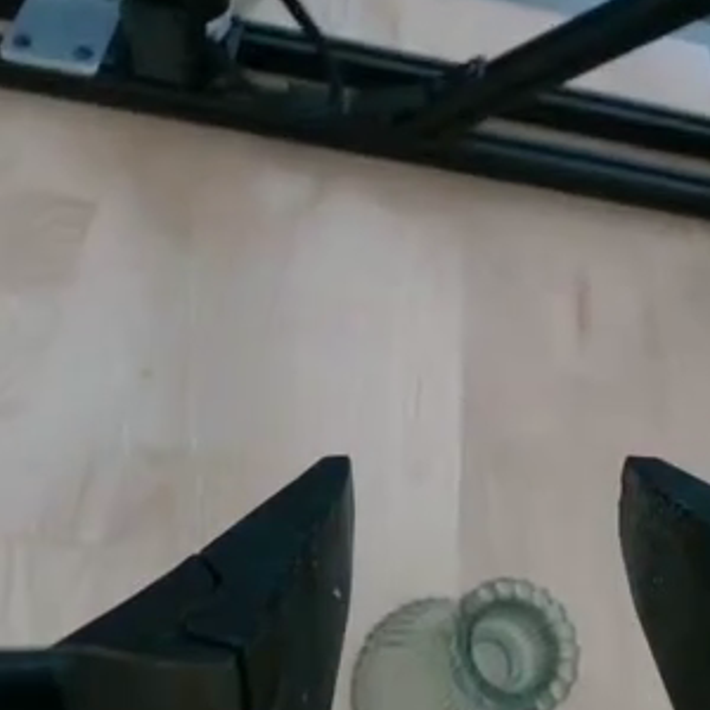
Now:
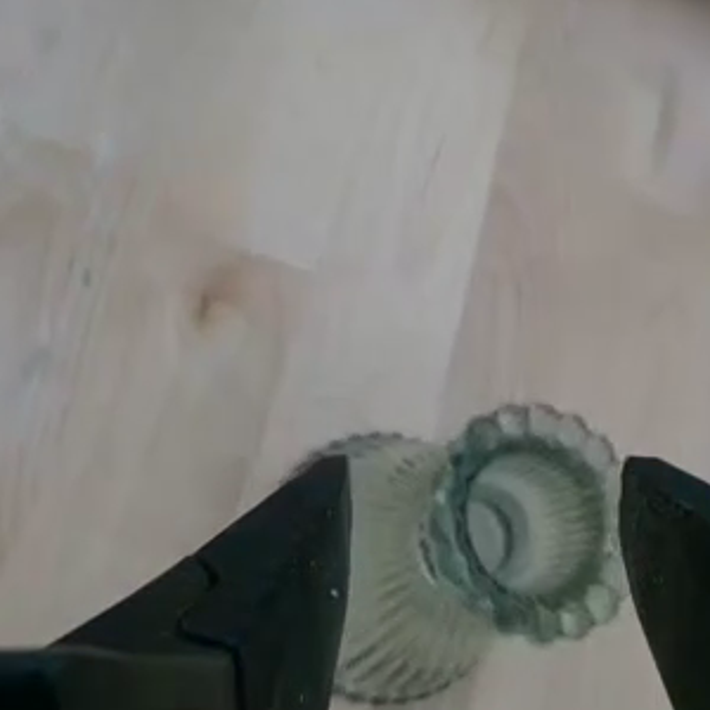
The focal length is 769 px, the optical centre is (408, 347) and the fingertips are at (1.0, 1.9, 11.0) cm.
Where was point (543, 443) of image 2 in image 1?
[523, 603]
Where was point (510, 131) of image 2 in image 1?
[467, 354]
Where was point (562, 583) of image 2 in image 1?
[538, 682]
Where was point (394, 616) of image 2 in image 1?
out of view
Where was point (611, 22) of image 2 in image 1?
[525, 247]
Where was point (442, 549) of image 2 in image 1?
[461, 679]
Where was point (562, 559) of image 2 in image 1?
[538, 668]
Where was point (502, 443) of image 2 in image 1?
[497, 601]
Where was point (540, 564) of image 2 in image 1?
[527, 674]
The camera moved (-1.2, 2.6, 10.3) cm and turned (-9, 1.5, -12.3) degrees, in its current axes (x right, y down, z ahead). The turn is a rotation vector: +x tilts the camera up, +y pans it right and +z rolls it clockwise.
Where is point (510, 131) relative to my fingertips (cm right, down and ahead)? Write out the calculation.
Same point in image 1: (467, 354)
Lens distortion: small
Corrected for the turn = (467, 354) rotated by (9, -1.5, 12.3) degrees = (458, 244)
Parallax in y = 244 - 131 = 113 px
Pixels from centre = 244 - 347 = -103 px
Depth = (focal length · move down - pixels from centre · move ahead) / parallax = (769 · 2.6 - (-103) · 10.3) / 113 = (1999.4 - (-1060.9)) / 113 = 3060.3 / 113 = 27.1 cm
Right of the camera = (x - centre x) · depth / focal length = (510 - 408) · 27.1 / 769 = 3.6 cm
Down from the camera = (y - centre y) · depth / focal length = (131 - 347) · 27.1 / 769 = -7.6 cm
Offset = (right, down, depth) - fingertips = (3.6, -7.6, 27.1) - (1.0, 1.9, 11.0) = (2.6, -9.5, 16.1) cm
Is that point where the fingertips would close? no
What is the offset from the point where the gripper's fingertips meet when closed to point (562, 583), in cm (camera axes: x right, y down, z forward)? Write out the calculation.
Same point in image 1: (538, 682)
Lens distortion: small
Corrected for the turn = (538, 682) rotated by (9, -1.5, 12.3) degrees = (453, 563)
Parallax in x = 453 - 562 = -109 px
Pixels from centre = 453 - 408 = 45 px
Depth = (focal length · move right - pixels from centre · move ahead) / parallax = (769 · (-1.2) - 45 · 10.3) / (-109) = (-922.8 - 463.5) / (-109) = -1386.3 / (-109) = 12.7 cm
Right of the camera = (x - centre x) · depth / focal length = (562 - 408) · 12.7 / 769 = 2.5 cm
Down from the camera = (y - centre y) · depth / focal length = (583 - 347) · 12.7 / 769 = 3.9 cm
Offset = (right, down, depth) - fingertips = (2.5, 3.9, 12.7) - (1.0, 1.9, 11.0) = (1.5, 2.0, 1.7) cm
Is that point where the fingertips would close? no
